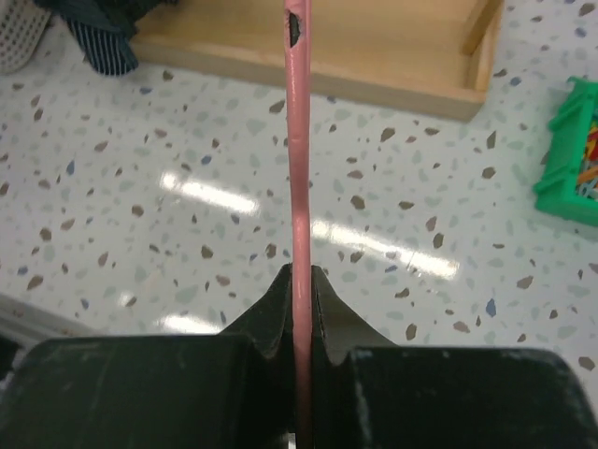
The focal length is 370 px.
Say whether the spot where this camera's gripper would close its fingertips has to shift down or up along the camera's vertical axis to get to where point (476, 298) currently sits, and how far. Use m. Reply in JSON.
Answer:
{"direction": "down", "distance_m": 0.068}

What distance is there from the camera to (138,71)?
53.9 cm

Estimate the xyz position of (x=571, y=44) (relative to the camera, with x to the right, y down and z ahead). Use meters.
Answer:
(0.363, -0.254, 0.497)

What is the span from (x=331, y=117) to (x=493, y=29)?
22.6cm

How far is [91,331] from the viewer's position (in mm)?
485

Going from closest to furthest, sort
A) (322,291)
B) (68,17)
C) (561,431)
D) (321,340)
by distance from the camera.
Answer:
(561,431) < (321,340) < (322,291) < (68,17)

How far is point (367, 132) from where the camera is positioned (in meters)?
0.50

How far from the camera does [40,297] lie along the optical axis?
0.50m

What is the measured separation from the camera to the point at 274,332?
81 mm

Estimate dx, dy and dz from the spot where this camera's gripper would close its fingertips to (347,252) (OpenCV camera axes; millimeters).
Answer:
(54, 10, 327)

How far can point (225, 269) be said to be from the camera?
1.589 ft

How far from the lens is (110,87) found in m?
0.54

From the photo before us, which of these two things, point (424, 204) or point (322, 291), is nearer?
point (322, 291)

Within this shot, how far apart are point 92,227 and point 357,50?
44.3 cm

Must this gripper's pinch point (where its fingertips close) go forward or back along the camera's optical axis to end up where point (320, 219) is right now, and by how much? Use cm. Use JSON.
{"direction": "forward", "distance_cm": 33.6}

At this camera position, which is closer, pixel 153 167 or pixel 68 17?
pixel 68 17

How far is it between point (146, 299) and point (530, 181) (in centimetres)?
52.7

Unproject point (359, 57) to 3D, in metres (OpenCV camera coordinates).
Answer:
(0.074, -0.240, 0.510)

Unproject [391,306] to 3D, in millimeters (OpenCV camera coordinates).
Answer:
(108, 96, 462)

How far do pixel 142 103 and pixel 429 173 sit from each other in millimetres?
418

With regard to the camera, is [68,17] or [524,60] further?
[524,60]

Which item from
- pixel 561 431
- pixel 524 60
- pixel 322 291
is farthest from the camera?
pixel 524 60

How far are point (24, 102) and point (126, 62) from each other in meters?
0.20

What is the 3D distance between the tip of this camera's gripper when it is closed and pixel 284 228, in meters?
0.34

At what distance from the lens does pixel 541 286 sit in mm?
453

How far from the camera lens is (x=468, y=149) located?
486 mm

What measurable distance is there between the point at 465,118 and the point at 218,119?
336mm
